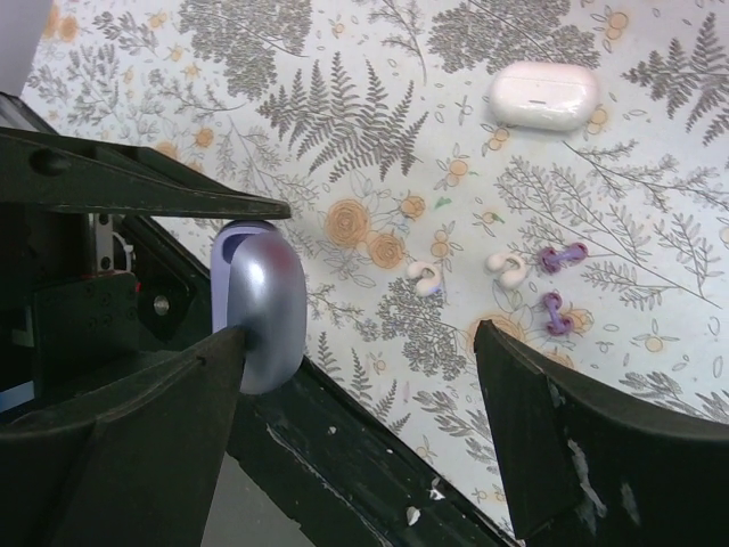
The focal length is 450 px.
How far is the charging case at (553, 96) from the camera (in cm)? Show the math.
True size ≈ 6.6 cm
Edges: (490, 91), (597, 100)
Size in pixels = sqrt((597 - 490)^2 + (100 - 91)^2) = 107 px
Depth = focal length * true size / size in pixels = 450 * 6.6 / 107 = 27.8 cm
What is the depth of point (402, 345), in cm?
34.7
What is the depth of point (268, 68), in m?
0.391
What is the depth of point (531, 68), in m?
0.283
